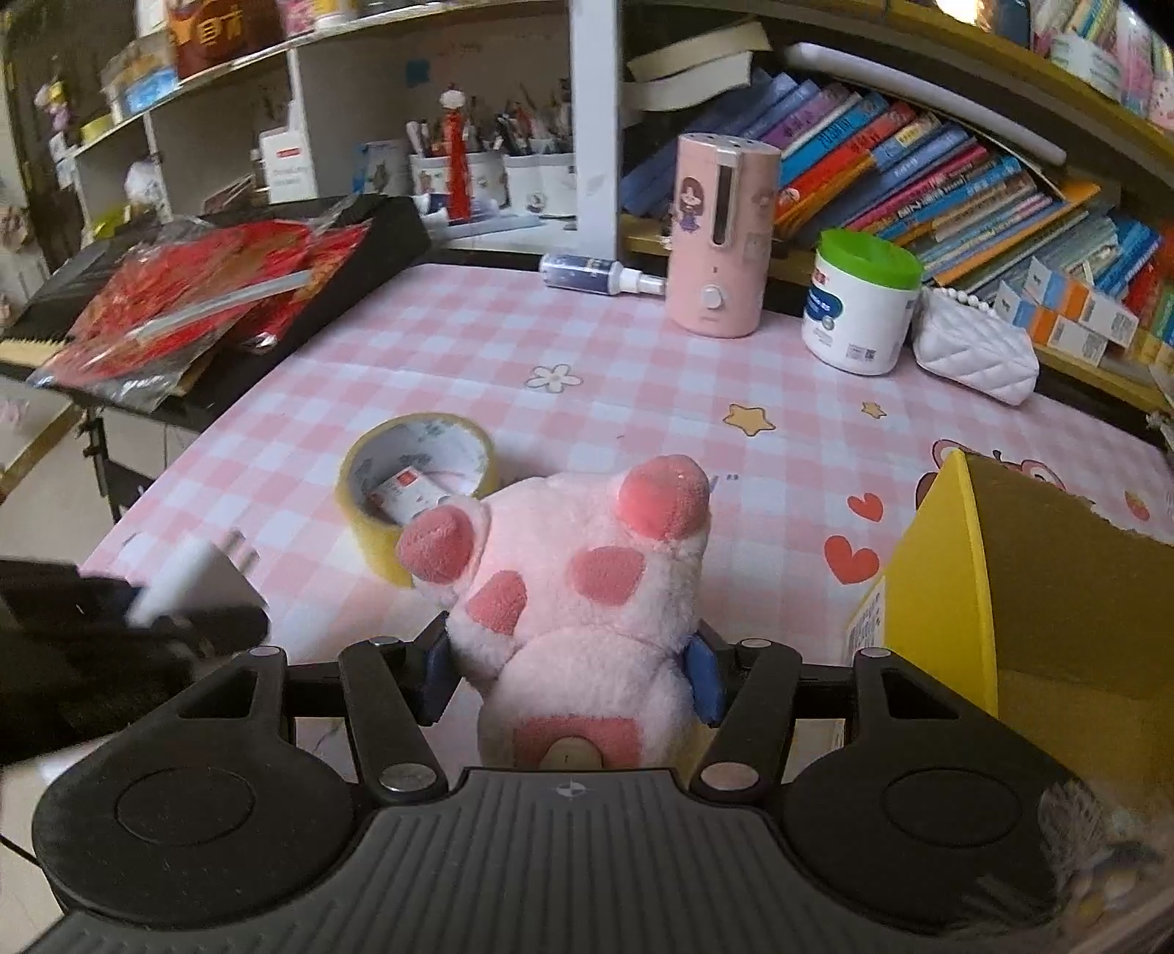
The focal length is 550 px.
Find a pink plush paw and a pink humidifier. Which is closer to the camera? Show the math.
Pink plush paw: at (580, 588), depth ≈ 11.5 cm
Pink humidifier: at (723, 235), depth ≈ 37.6 cm
Compare the depths: 11.5 < 37.6
Answer: pink plush paw
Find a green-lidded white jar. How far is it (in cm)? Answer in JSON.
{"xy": [863, 301], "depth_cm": 36.2}
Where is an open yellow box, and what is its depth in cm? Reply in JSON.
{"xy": [947, 580], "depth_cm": 14.2}
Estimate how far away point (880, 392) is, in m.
0.392
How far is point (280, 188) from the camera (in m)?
0.662
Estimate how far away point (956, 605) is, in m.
0.131
